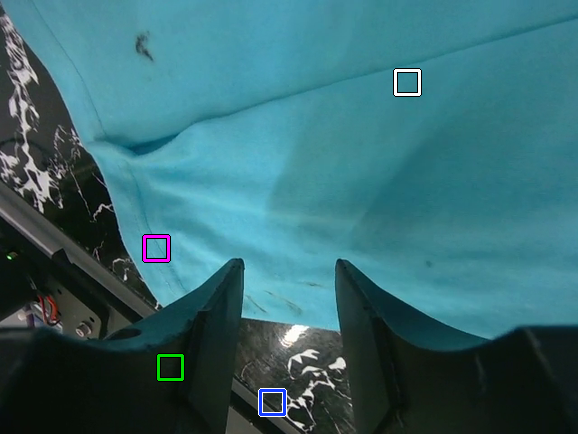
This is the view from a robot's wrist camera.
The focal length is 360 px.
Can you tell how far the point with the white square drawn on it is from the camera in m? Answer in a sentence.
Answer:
From the viewpoint of this photo, the point with the white square drawn on it is 0.12 meters away.
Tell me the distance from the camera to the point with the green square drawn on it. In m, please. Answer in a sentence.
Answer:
The estimated depth of the point with the green square drawn on it from the camera is 0.06 meters.
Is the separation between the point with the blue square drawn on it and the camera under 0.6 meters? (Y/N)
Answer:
Y.
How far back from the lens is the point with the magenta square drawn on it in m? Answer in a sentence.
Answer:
The camera depth at the point with the magenta square drawn on it is 0.22 meters.
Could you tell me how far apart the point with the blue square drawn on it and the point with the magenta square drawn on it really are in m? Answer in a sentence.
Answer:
The point with the magenta square drawn on it lies at a distance from the point with the blue square drawn on it of about 0.14 meters.
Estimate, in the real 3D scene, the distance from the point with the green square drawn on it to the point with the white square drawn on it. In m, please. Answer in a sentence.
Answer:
The Euclidean distance from the point with the green square drawn on it to the point with the white square drawn on it measures 0.11 meters.
